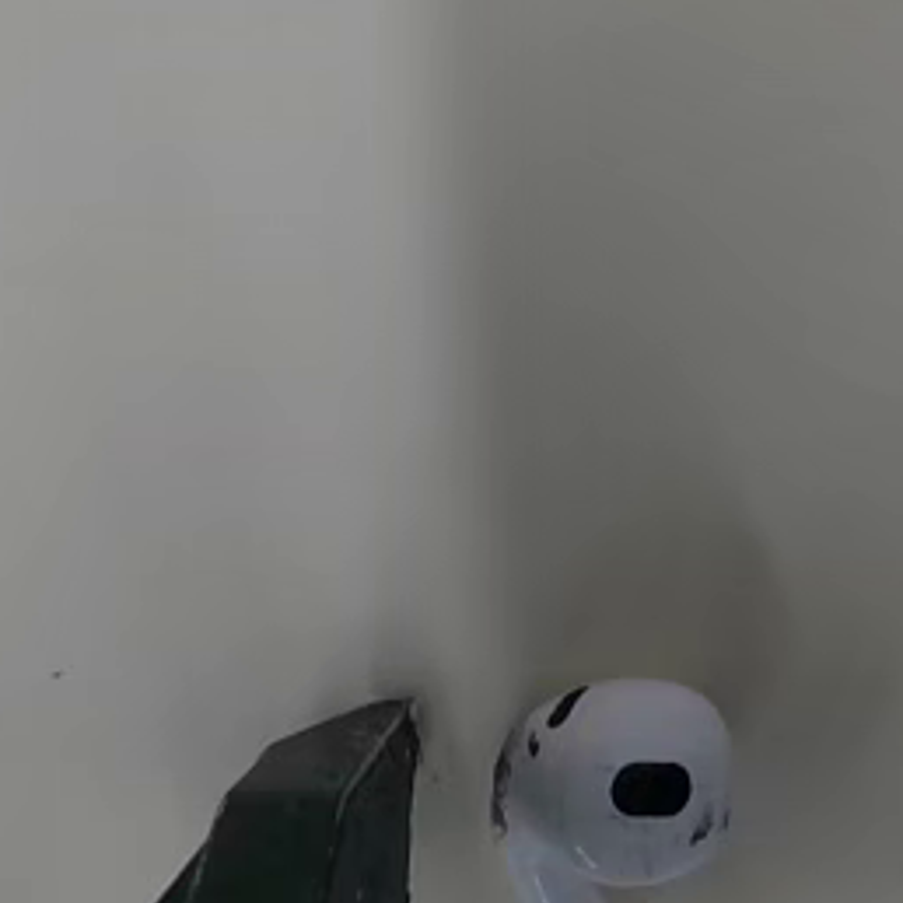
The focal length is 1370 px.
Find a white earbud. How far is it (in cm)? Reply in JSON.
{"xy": [614, 778], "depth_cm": 9.8}
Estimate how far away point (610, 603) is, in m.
0.101
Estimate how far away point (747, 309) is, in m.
0.093
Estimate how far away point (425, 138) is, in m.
0.087
